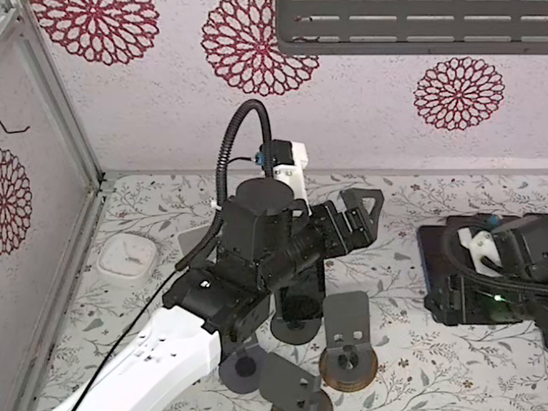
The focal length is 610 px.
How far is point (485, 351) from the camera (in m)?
0.989
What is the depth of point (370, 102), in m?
1.162
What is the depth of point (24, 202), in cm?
104.1
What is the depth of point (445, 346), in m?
0.994
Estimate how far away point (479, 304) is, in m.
0.775
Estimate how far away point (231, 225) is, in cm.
57.1
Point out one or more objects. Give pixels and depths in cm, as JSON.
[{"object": "white earbuds case", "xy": [127, 253], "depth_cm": 106.7}, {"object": "grey empty phone stand", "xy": [240, 374], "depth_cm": 95.6}]
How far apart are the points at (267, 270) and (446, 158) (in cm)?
73.7
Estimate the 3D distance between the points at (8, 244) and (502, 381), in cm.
82.9
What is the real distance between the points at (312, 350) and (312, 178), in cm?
39.3
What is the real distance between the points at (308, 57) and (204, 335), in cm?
68.5
